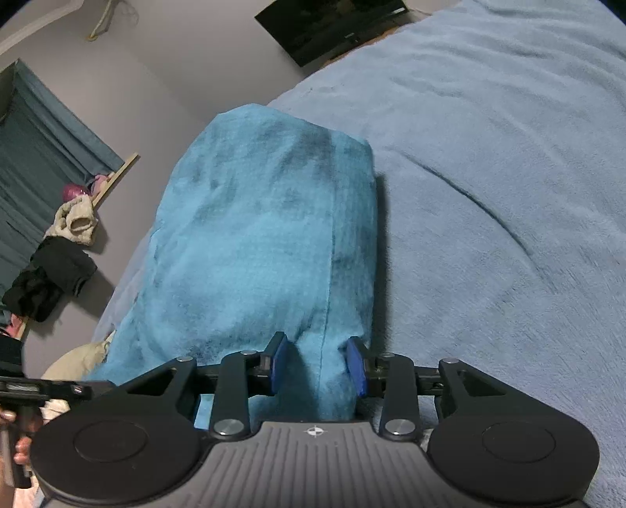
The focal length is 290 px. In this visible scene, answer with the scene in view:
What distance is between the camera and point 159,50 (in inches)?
55.16

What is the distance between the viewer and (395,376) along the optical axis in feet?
0.267

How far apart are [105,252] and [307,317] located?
1.718m

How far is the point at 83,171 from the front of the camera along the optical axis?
1.273 meters

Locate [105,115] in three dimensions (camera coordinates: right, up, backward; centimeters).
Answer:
(-145.3, 102.1, -131.6)

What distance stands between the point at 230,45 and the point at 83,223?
1414 millimetres

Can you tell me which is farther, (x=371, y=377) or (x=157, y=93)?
(x=157, y=93)

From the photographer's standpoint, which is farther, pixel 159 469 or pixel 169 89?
pixel 169 89

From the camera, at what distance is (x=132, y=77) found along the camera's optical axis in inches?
55.99

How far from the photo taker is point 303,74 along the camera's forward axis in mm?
1550

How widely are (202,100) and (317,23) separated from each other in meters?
1.071

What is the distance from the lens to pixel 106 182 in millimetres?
1343

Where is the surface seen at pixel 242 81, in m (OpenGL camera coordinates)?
(-0.557, 1.276, -1.636)

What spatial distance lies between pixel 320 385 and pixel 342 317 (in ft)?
0.113

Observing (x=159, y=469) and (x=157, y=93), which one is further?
(x=157, y=93)

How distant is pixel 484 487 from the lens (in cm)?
3.4

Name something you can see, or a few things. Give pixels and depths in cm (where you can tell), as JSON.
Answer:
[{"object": "dark TV", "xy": [333, 23], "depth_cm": 115.2}, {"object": "garment", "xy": [266, 234]}, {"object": "bedspread", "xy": [508, 195]}]

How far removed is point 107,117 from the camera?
1.334m
